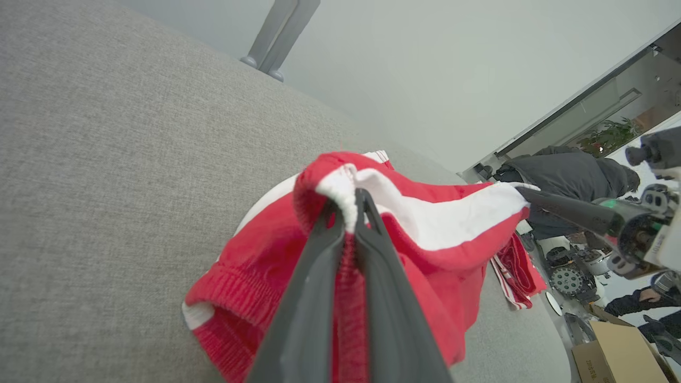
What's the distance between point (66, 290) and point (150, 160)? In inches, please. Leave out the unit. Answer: 3.3
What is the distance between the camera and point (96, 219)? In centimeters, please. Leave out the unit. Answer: 12.8
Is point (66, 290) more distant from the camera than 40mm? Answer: yes
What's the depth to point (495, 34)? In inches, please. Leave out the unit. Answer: 27.1
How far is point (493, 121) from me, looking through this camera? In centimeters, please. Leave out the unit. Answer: 96.4
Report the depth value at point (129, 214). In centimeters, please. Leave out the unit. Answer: 13.9
